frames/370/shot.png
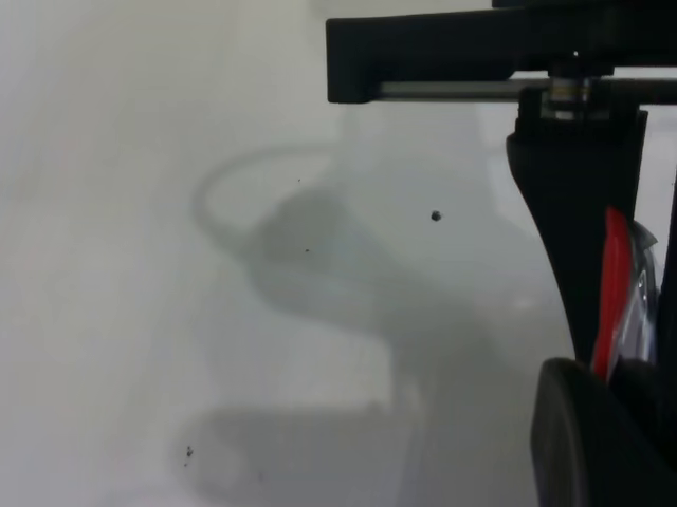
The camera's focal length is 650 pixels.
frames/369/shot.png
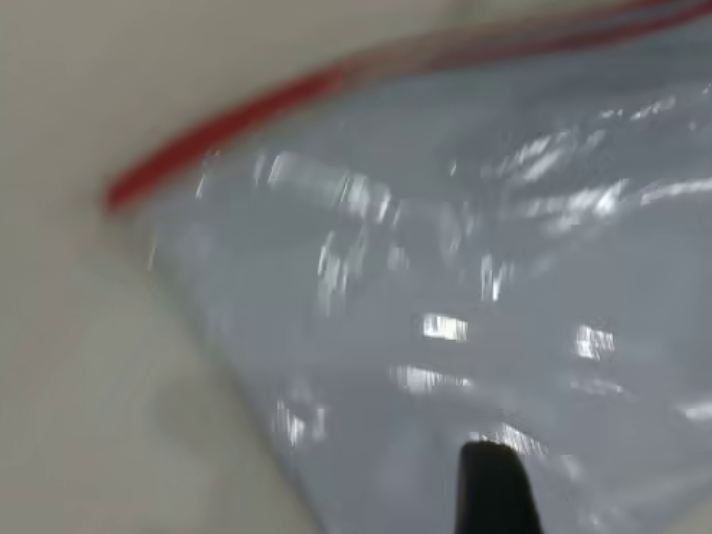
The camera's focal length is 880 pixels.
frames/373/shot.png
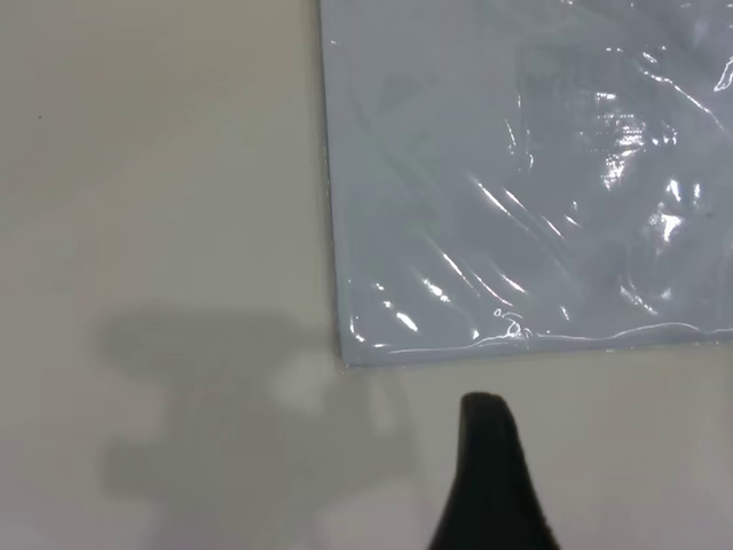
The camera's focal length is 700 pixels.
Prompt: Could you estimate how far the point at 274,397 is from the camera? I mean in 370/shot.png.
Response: 25.5 cm

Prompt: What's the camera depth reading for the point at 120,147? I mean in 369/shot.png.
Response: 35.4 cm

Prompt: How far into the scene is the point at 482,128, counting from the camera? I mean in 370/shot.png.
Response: 29.7 cm

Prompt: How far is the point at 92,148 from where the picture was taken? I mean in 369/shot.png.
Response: 35.4 cm

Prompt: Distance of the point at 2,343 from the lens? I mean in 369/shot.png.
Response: 34.0 cm

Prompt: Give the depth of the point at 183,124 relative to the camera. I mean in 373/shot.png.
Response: 36.2 cm

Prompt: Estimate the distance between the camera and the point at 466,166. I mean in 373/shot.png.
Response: 39.7 cm

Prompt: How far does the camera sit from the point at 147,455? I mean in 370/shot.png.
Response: 24.4 cm

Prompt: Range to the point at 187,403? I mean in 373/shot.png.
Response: 34.9 cm

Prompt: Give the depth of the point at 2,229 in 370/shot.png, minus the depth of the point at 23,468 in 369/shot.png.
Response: -7.4 cm

